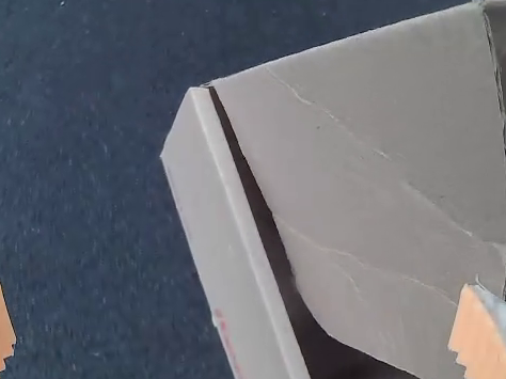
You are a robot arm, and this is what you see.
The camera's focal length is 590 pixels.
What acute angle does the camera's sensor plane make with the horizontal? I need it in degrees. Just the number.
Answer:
20
